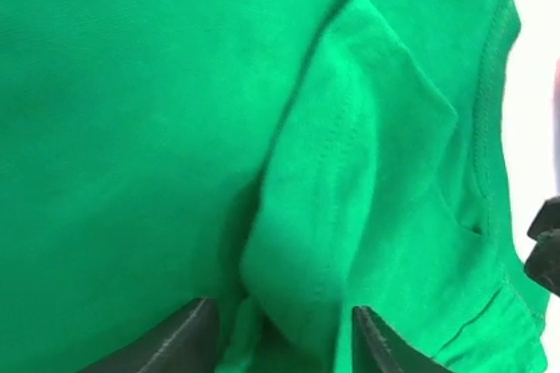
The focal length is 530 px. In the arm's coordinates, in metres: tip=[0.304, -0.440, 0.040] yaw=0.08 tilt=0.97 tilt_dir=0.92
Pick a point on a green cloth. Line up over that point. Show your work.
Green cloth: at (134, 122)
Going straight down, the gripper lands at: (259, 306)
Offset right in the picture: about -0.034 m
Offset up in the picture: about 0.053 m
Picture right, in the arm's axes = (cos(yaw), sin(yaw)) = (cos(0.08), sin(0.08)) = (0.997, 0.080)
Picture up, in the arm's axes = (-sin(yaw), cos(yaw)) = (-0.080, 0.997)
Move = offset right * picture right + offset up * picture up = -0.034 * (0.997, 0.080) + 0.053 * (-0.080, 0.997) = (-0.038, 0.050) m
Target = tip + move = (0.304, -0.440) + (-0.038, 0.050) = (0.266, -0.390) m
Distance to move = sqrt((-0.038)^2 + 0.050^2) = 0.063 m
Lined up already (within 0.02 m)? 0.063 >= 0.02, so no
